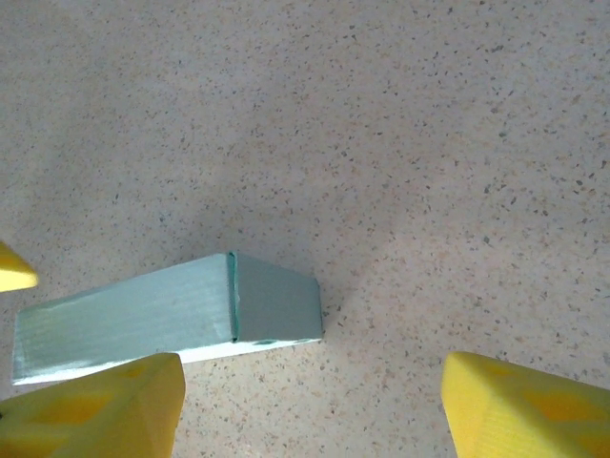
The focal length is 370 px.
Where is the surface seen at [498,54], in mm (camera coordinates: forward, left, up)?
(242, -126, 117)

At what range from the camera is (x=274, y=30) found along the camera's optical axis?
31.9 cm

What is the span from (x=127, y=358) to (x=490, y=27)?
29.6 cm

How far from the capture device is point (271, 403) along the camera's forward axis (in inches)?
9.92

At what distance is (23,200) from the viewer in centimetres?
40.7

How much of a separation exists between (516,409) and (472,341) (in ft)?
0.542

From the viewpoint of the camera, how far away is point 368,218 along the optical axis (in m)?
0.253

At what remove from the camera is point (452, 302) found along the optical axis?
22.3cm

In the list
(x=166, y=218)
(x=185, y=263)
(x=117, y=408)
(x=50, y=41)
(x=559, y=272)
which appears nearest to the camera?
(x=117, y=408)

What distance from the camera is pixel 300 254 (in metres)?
0.267

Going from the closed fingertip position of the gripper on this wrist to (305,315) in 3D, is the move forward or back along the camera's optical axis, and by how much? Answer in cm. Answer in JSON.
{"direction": "forward", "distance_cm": 13.4}

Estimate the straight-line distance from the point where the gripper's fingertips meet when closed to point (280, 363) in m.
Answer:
0.173

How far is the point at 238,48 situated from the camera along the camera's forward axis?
1.084 feet

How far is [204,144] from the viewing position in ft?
1.058

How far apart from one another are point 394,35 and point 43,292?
0.393 meters

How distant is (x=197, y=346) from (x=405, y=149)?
18.1cm

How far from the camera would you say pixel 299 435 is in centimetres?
24.0

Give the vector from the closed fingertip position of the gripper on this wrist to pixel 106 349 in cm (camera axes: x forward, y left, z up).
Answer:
(8.9, 10.0, -2.3)

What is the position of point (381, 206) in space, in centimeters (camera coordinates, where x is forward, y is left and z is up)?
(25.1, -5.1, 1.8)

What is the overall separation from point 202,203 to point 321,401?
0.178 metres

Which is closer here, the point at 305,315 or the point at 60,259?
the point at 305,315

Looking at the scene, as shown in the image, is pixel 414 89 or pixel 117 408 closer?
pixel 117 408

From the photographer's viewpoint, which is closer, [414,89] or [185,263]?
[185,263]

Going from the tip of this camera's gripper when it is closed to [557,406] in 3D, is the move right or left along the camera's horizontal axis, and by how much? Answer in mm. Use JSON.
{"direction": "right", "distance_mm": 47}

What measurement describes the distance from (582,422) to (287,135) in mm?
261

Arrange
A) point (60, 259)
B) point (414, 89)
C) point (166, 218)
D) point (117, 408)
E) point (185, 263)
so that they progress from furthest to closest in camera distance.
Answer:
point (60, 259), point (166, 218), point (414, 89), point (185, 263), point (117, 408)

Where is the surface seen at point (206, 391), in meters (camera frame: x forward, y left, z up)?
(0.272, 0.073, -0.116)
